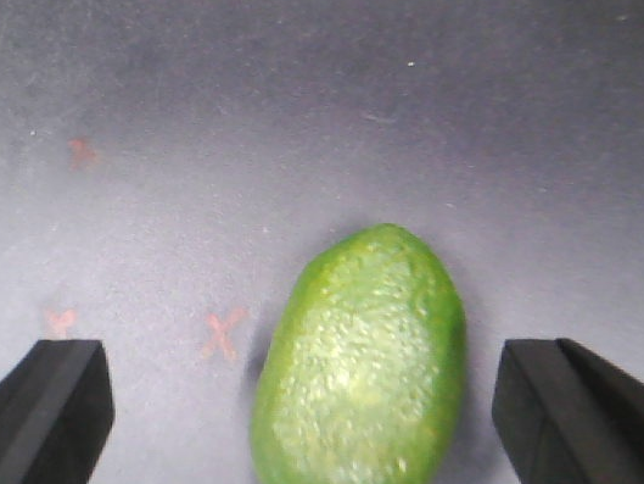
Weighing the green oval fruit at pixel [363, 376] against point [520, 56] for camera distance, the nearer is the green oval fruit at pixel [363, 376].
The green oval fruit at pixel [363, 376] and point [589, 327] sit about 0.09m from each other.
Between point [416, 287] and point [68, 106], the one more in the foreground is point [416, 287].
